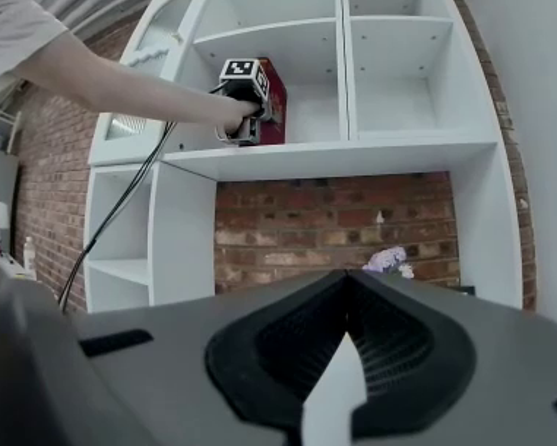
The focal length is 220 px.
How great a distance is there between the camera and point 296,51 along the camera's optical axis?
0.47 meters

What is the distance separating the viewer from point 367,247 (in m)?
0.62

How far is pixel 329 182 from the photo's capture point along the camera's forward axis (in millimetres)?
651

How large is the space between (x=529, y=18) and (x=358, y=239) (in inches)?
36.39

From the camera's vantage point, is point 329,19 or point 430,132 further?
point 329,19

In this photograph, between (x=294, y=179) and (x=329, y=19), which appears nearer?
(x=329, y=19)

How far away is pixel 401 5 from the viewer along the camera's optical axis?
17.12 inches

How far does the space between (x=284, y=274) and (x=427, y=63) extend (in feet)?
2.52

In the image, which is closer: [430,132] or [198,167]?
[430,132]

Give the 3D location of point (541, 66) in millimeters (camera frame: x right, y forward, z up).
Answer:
(745, 228, 415)

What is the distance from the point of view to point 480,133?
26.6 centimetres

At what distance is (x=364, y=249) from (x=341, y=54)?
52.1cm

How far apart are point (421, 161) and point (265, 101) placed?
37.7 cm

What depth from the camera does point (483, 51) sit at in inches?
17.15

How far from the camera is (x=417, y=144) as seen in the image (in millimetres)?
307

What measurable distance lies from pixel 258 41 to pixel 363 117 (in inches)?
14.32

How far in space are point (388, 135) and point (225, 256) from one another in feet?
2.05

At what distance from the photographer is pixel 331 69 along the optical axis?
1.720 feet

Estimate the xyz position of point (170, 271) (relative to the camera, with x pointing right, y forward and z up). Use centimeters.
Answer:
(-24.5, 51.7, -11.4)

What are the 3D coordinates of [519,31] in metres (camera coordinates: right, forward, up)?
(0.746, 0.243, 0.583)

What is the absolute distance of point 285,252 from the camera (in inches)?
27.57
